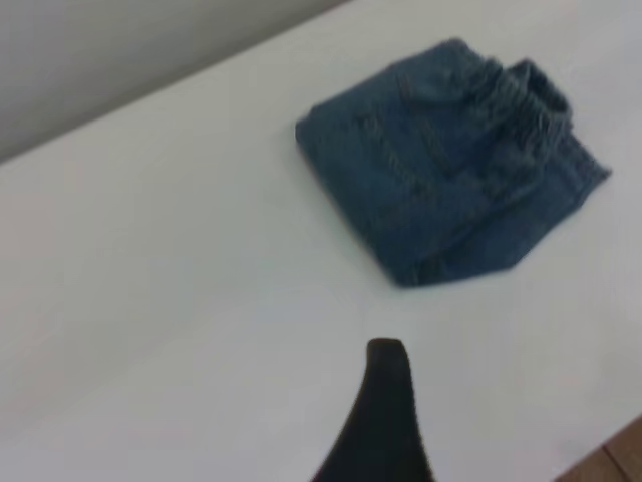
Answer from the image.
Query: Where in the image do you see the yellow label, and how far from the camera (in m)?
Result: I can't answer that: there isn't a yellow label in the photo.
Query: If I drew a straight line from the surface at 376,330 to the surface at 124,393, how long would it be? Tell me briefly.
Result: Approximately 0.245 metres.
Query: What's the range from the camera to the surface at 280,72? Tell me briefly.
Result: Roughly 0.736 metres from the viewpoint.
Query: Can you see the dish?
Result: No
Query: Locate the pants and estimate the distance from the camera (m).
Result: 441,161, 0.624 metres
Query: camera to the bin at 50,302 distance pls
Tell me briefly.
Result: No bin in view, so I can't say.
